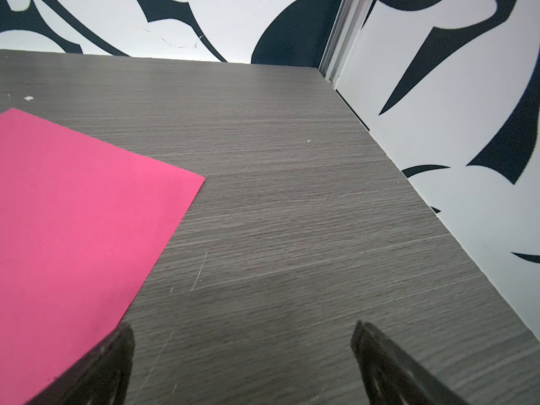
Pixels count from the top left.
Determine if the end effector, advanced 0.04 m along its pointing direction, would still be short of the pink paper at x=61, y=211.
yep

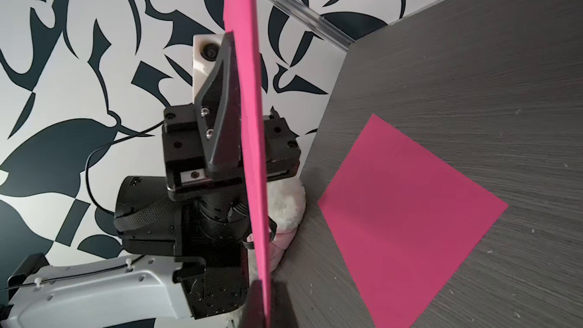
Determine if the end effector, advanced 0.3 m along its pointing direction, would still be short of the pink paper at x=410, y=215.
nope

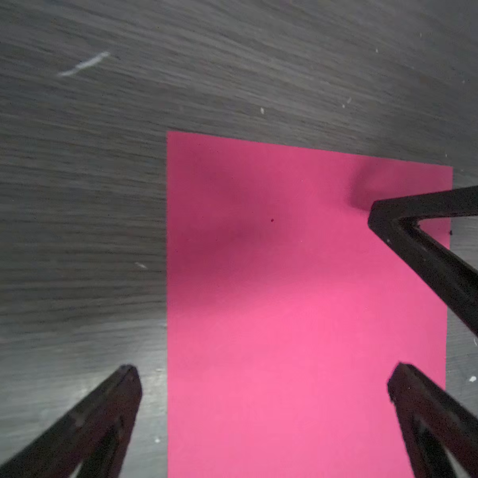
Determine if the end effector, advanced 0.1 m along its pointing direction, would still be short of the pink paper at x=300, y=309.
nope

